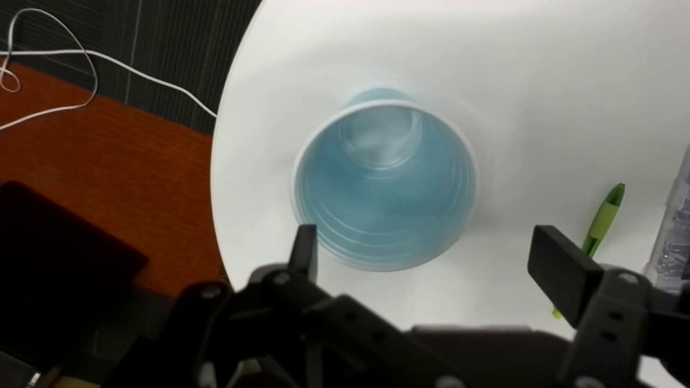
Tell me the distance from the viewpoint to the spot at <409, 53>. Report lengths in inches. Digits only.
11.1
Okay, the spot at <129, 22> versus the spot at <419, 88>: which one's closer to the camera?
spot at <419, 88>
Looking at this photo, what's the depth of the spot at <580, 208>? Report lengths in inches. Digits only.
12.9
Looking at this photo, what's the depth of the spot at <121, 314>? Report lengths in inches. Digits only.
55.6
